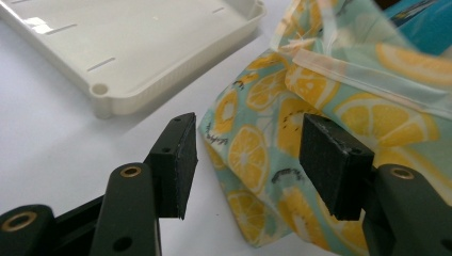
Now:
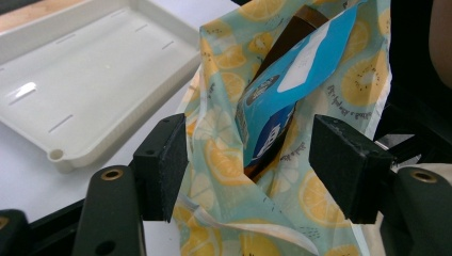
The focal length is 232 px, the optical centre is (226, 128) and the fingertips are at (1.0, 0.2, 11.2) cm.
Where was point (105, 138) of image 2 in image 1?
[155, 83]
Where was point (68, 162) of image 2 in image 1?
[110, 104]
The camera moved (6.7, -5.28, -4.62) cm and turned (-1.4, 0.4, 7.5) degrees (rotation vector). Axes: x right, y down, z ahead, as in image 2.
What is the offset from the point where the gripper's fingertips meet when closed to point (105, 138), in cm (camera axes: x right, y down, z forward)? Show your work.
In image 1: (155, 83)
Lens distortion: small
Corrected for the turn = (155, 83) rotated by (1.4, -0.4, -7.5) degrees = (147, 87)
Parallax in y = 87 - 138 = -51 px
Pixels from centre = 87 - 128 = -41 px
Depth = (focal length × move down - pixels from centre × move ahead) / parallax = (232 × (-5.28) - (-41) × (-4.62)) / (-51) = (-1224.96 - 189.42) / (-51) = -1414.38 / (-51) = 27.7 cm
Right of the camera = (x - centre x) × depth / focal length = (105 - 226) × 27.7 / 232 = -14.4 cm
Down from the camera = (y - centre y) × depth / focal length = (138 - 128) × 27.7 / 232 = 1.2 cm
From the fingertips = (right, down, depth) - fingertips = (-14.4, 1.2, 27.7) - (1.0, 0.2, 11.2) = (-15.4, 1.0, 16.5) cm
If I closed now, would that point be between the fingertips? no
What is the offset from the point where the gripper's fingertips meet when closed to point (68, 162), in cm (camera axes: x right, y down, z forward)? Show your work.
In image 1: (110, 104)
Lens distortion: small
Corrected for the turn = (110, 104) rotated by (1.4, -0.4, -7.5) degrees = (105, 114)
Parallax in y = 114 - 162 = -48 px
Pixels from centre = 114 - 128 = -14 px
Depth = (focal length × move down - pixels from centre × move ahead) / parallax = (232 × (-5.28) - (-14) × (-4.62)) / (-48) = (-1224.96 - 64.68) / (-48) = -1289.64 / (-48) = 26.9 cm
Right of the camera = (x - centre x) × depth / focal length = (68 - 226) × 26.9 / 232 = -18.3 cm
Down from the camera = (y - centre y) × depth / focal length = (162 - 128) × 26.9 / 232 = 3.9 cm
From the fingertips = (right, down, depth) - fingertips = (-18.3, 3.9, 26.9) - (1.0, 0.2, 11.2) = (-19.3, 3.7, 15.7) cm
If I closed now, would that point be between the fingertips? no
